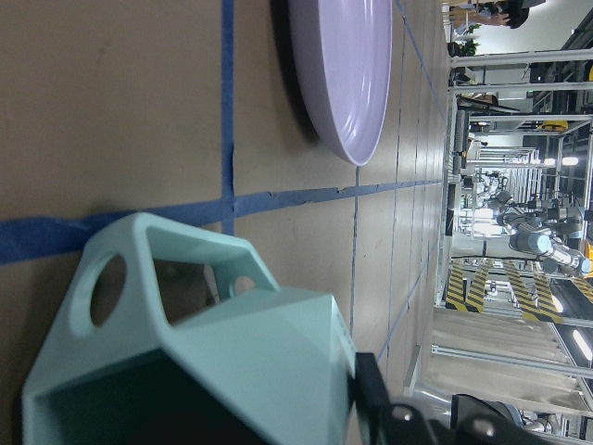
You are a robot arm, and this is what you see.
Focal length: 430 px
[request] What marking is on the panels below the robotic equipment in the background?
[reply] Yellow and black diagonal stripes
[request] How far away does the lavender plate seen at [346, 75] sit from the point where this was shot? Answer in a sentence.
[reply] It's about 13.7 inches away.
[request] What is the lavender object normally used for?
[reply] Serving or holding food
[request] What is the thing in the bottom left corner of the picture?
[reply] A pale green gripper part with round holes
